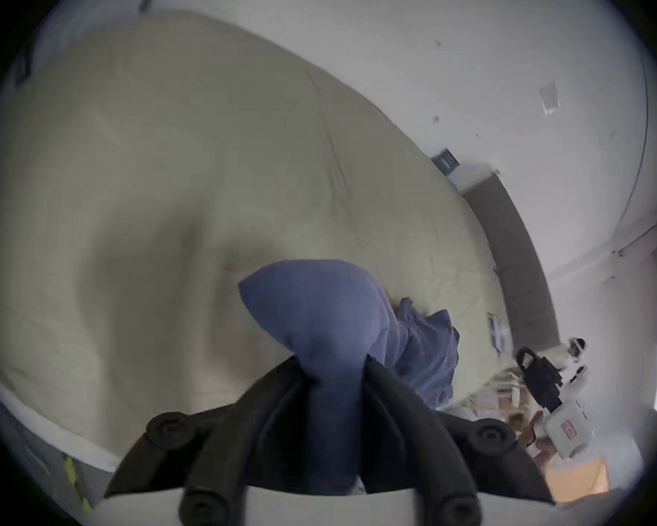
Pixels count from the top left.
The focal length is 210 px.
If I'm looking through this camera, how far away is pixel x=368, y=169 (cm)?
Approx. 43.4 cm.
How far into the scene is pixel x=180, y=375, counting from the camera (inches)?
Approx. 5.1 in.
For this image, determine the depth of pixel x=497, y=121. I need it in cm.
Approx. 77.1 cm.
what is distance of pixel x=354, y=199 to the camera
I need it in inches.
Approx. 13.9 in.
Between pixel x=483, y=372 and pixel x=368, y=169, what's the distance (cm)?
Approx. 73.4 cm.
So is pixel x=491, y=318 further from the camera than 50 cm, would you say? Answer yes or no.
Yes.
